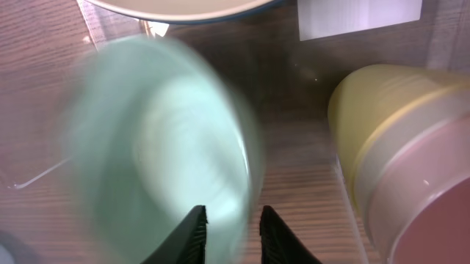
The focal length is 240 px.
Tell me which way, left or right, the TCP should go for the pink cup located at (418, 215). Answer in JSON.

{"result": "right"}

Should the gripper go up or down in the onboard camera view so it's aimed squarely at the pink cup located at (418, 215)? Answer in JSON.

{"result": "up"}

